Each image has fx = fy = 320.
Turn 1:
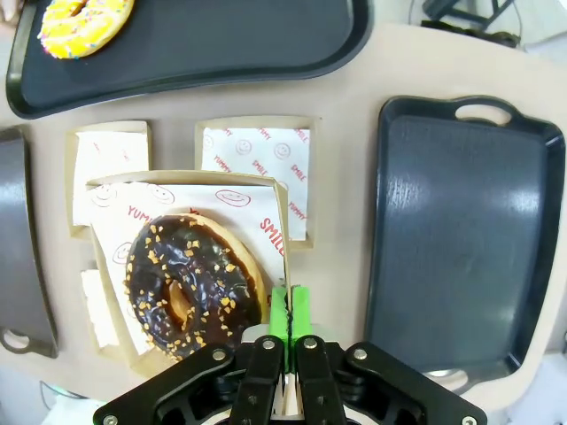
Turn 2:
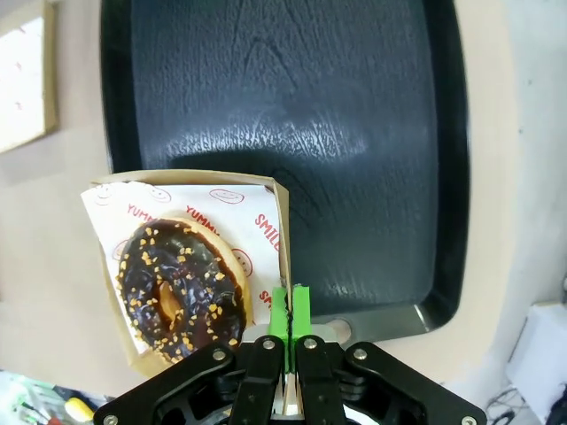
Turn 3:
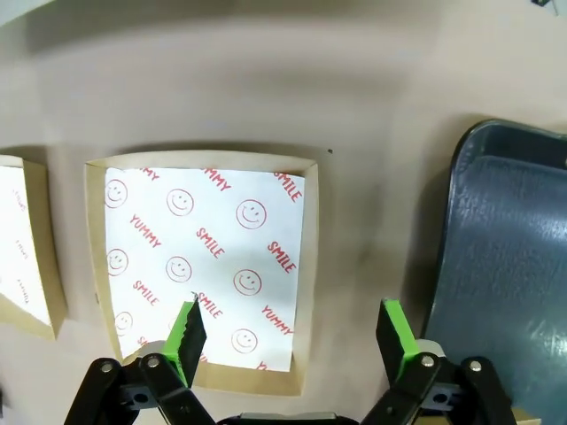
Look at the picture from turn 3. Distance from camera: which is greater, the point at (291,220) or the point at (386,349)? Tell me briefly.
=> Looks like the point at (291,220).
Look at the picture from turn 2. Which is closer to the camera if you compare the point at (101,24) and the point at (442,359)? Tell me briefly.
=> The point at (101,24), it seems.
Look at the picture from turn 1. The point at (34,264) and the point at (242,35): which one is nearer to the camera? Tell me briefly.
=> The point at (242,35), I think.
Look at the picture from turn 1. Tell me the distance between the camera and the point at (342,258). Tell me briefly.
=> Roughly 38.4 cm from the viewpoint.
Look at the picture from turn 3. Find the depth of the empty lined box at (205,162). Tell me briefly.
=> It's about 17.6 cm away.
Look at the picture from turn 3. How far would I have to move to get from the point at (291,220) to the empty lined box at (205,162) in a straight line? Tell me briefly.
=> Estimated: 5.9 cm.
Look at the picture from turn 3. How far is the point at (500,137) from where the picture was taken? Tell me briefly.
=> It's about 14.6 cm away.
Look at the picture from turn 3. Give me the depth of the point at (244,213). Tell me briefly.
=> The camera is 18.6 cm from the point at (244,213).
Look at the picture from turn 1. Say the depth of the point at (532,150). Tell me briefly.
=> 34.2 cm.
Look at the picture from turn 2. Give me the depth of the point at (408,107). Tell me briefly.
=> Approximately 23.9 cm.
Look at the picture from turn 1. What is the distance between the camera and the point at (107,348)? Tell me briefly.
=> 43.0 cm or so.
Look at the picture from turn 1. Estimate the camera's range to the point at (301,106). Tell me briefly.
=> It's about 35.2 cm away.
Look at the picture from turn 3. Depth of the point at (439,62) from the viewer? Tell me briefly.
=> Roughly 15.9 cm.
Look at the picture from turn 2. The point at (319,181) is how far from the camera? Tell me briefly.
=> Estimated at 25.5 cm.
